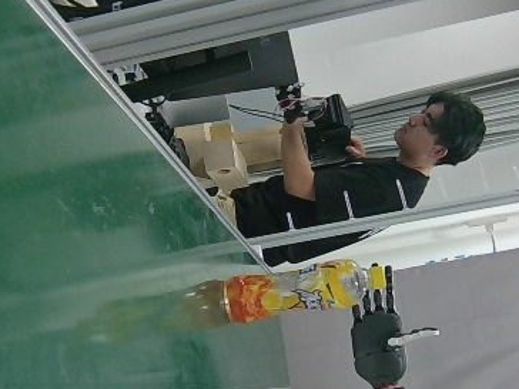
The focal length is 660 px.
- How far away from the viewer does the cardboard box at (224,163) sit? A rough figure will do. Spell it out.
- One hundred ninety-eight centimetres.
